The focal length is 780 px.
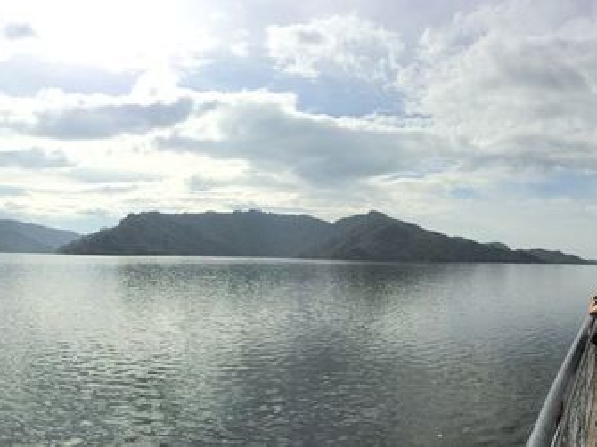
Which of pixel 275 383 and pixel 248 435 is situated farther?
pixel 275 383

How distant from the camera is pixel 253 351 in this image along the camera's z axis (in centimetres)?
3598

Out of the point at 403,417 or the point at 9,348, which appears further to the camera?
the point at 9,348

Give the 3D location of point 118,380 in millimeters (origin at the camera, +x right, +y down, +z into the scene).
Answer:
(-6323, 5555, 26875)

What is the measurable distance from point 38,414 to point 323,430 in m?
7.81

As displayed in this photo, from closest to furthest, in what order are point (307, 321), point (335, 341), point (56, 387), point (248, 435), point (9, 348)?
point (248, 435) < point (56, 387) < point (9, 348) < point (335, 341) < point (307, 321)

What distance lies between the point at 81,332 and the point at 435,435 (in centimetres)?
2455

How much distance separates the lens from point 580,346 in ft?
43.0

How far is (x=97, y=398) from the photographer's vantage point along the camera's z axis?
2361 cm

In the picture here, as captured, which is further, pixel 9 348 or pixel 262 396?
pixel 9 348

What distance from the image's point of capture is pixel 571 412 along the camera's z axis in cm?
1083

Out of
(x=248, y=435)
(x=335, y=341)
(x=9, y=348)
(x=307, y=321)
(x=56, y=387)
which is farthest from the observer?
(x=307, y=321)

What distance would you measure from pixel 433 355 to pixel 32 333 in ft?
64.2

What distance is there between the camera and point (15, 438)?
59.8 ft

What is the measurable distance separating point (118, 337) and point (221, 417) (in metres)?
18.3

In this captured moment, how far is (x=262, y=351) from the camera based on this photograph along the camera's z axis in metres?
36.1

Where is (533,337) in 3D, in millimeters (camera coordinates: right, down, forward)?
(12346, 6238, 46613)

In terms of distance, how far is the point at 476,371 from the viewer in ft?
106

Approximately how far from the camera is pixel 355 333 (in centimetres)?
4461

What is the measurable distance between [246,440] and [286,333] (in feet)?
77.3

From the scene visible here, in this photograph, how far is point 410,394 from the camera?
2673 centimetres

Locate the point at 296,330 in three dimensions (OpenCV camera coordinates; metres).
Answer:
(-0.28, 6.08, 45.45)

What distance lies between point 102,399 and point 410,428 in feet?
29.4
